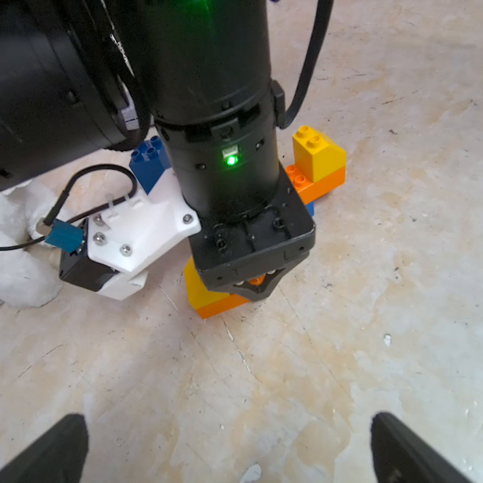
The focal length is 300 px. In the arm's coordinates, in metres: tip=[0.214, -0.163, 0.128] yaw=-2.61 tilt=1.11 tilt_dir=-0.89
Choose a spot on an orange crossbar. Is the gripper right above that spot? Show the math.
Orange crossbar: pixel (317, 185)
Where the gripper would land: (280, 457)
Gap right in the image ≈ 0.057 m
Gap up in the image ≈ 0.183 m
Image right, in the arm's axes = (cos(yaw), sin(yaw)) = (cos(-2.61), sin(-2.61)) = (-0.862, -0.507)
Image up, in the arm's axes = (-sin(yaw), cos(yaw)) = (0.507, -0.862)
Move = gap right × image right + gap up × image up = 0.057 × (-0.862, -0.507) + 0.183 × (0.507, -0.862) = (0.044, -0.187) m
New position = tip + move = (0.214, -0.163) + (0.044, -0.187) = (0.258, -0.350) m
Length of the move = √(0.044² + (-0.187)²) = 0.192 m
Lined up (within 0.02 m)? 0.192 ≥ 0.02, so no
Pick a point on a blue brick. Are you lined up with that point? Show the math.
Blue brick: pixel (148, 159)
Where the gripper would land: (280, 457)
Gap right in the image ≈ -0.087 m
Gap up in the image ≈ 0.216 m
Image right, in the arm's axes = (cos(yaw), sin(yaw)) = (cos(-2.61), sin(-2.61)) = (-0.862, -0.507)
Image up, in the arm's axes = (-sin(yaw), cos(yaw)) = (0.507, -0.862)
Move = gap right × image right + gap up × image up = -0.087 × (-0.862, -0.507) + 0.216 × (0.507, -0.862) = (0.185, -0.142) m
New position = tip + move = (0.214, -0.163) + (0.185, -0.142) = (0.399, -0.305) m
Length of the move = √(0.185² + (-0.142)²) = 0.233 m
Lined up (within 0.02 m)? 0.233 ≥ 0.02, so no
